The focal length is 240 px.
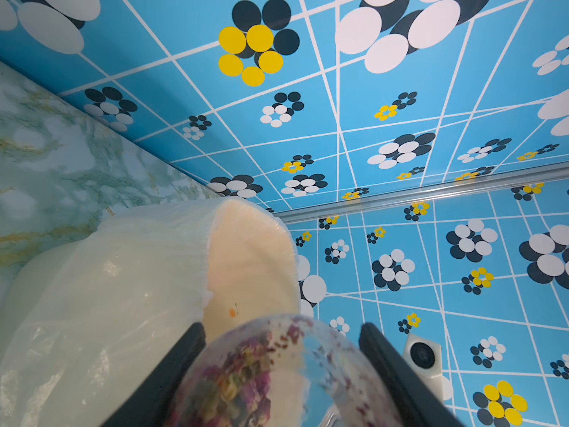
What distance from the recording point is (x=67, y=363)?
13.7 cm

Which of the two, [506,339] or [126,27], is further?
[506,339]

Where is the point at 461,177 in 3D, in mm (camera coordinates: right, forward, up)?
(484, 663, 94)

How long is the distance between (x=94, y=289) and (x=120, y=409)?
112 mm

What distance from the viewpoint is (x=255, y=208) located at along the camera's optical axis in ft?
0.791

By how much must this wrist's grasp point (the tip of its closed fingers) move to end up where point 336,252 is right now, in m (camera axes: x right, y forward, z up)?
(0.171, 0.690, -0.069)

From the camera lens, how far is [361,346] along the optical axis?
0.096m

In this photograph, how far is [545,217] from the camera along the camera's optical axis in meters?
0.609

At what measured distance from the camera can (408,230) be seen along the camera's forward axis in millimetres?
721

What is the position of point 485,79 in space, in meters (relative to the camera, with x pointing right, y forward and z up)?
(0.310, 0.367, 0.195)

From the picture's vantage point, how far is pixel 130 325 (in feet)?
0.460

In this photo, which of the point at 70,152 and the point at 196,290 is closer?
the point at 196,290

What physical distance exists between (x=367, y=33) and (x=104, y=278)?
0.357m

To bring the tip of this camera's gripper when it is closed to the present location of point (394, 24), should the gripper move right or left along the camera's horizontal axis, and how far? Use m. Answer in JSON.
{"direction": "right", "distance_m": 0.135}

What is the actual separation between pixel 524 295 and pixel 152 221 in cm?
79.7

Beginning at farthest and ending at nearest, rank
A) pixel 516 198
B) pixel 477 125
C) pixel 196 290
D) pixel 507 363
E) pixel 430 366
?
pixel 516 198
pixel 507 363
pixel 477 125
pixel 430 366
pixel 196 290

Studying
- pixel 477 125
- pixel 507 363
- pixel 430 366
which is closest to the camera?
pixel 430 366

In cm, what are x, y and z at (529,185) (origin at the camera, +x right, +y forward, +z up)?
(63.7, 63.6, 6.9)

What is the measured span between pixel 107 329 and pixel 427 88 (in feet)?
1.560

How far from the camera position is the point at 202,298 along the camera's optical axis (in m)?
0.150

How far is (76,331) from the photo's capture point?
139mm

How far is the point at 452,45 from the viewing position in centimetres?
31.2

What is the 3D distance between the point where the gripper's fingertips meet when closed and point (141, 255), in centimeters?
10.5

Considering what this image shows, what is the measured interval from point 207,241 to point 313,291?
67.4 centimetres

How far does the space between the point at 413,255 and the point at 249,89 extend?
2.015ft

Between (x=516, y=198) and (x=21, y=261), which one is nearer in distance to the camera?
(x=21, y=261)

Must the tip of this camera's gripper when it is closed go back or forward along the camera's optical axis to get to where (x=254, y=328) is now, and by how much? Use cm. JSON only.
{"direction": "back", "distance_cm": 2.2}
